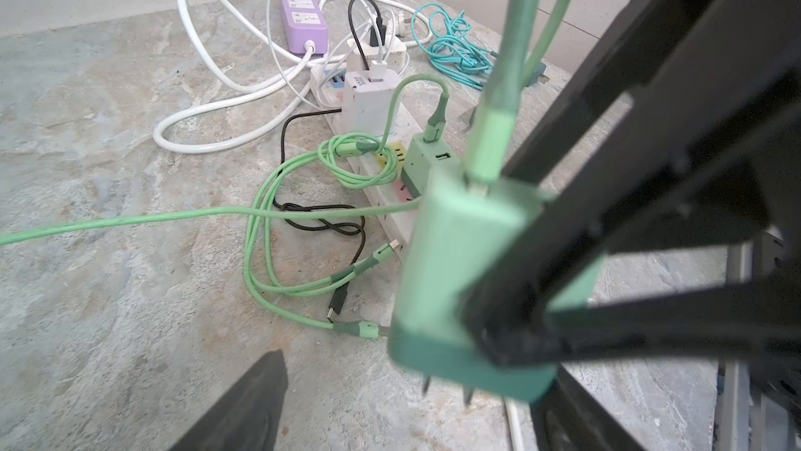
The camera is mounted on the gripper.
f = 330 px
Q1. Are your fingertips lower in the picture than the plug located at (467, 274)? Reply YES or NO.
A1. YES

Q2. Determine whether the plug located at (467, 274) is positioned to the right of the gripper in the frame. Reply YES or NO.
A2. YES

